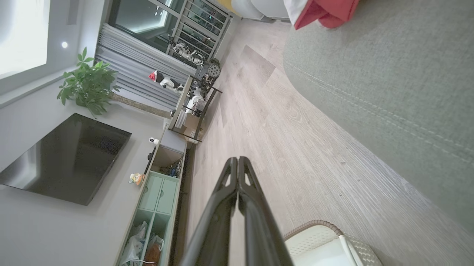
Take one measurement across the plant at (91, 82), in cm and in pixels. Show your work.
Physical span: about 76.0 cm
Edges: (77, 104), (105, 63)
Span in the image = sqrt((105 - 77)^2 + (104 - 63)^2) = 50 px
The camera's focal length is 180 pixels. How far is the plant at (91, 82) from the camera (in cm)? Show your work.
Depth = focal length * physical span / span in the image = 180 * 76.0 / 50 = 273.6 cm
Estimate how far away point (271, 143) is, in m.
0.964
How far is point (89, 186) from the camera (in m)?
1.760
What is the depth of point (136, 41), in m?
3.293
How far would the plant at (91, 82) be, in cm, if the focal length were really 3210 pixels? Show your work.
Depth = focal length * physical span / span in the image = 3210 * 76.0 / 50 = 4879.2 cm
